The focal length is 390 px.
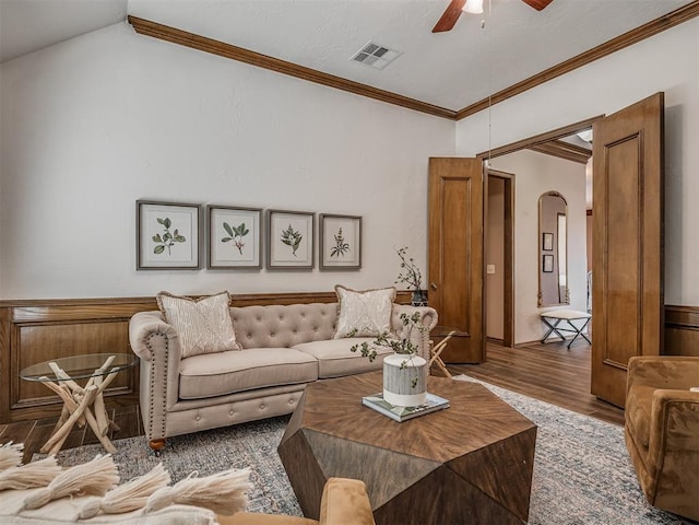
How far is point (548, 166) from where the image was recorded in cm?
624

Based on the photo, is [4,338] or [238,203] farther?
[238,203]

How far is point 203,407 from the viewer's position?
2.55 metres

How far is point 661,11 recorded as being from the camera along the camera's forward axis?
10.1ft

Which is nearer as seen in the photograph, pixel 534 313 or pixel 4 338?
pixel 4 338

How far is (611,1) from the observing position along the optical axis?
9.80 ft

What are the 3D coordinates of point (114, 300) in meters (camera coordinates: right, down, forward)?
(-1.90, 0.30, 3.15)

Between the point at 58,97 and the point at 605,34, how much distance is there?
455cm

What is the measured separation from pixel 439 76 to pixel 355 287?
7.99 ft

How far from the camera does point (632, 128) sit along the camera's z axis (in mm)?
3186

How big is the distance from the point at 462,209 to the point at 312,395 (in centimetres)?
342

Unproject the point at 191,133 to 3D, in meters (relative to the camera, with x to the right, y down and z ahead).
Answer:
(-1.41, -1.15, 3.51)

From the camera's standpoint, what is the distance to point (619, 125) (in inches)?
131

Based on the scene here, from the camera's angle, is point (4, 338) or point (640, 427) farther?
point (4, 338)

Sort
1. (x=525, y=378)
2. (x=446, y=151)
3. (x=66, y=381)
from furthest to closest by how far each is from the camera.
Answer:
(x=446, y=151) > (x=525, y=378) > (x=66, y=381)

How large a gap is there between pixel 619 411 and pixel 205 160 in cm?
414

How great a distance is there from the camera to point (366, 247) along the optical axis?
4.48m

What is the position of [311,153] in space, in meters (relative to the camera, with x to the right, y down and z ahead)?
(-0.40, -1.14, 4.11)

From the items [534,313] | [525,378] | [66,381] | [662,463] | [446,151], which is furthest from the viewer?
[534,313]

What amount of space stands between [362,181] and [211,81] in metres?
1.81

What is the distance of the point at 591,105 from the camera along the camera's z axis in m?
3.73

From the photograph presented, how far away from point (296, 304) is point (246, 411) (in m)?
1.33

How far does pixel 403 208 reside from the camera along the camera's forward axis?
4762 mm
